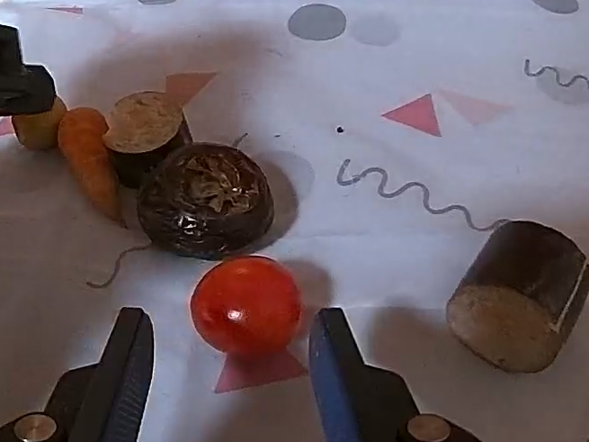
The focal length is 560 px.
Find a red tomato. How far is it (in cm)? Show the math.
Location: (246, 308)
Endpoints: (195, 331), (299, 287)
Size in pixels = √((299 − 195)² + (331 − 287)²) = 113 px
Real size ≈ 3.0 cm
Depth = focal length × real size / size in pixels = 560 × 3.0 / 113 = 14.9 cm
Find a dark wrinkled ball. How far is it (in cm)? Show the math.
Location: (205, 202)
Endpoints: (138, 192), (275, 210)
Size in pixels = √((275 − 138)² + (210 − 192)²) = 138 px
Real size ≈ 4.5 cm
Depth = focal length × real size / size in pixels = 560 × 4.5 / 138 = 18.3 cm
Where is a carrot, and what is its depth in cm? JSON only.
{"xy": [91, 159], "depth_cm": 20.6}
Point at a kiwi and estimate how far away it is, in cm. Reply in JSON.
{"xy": [40, 132], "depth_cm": 22.0}
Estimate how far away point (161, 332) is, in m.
0.159
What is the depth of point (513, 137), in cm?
20.1
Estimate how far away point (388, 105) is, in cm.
22.5
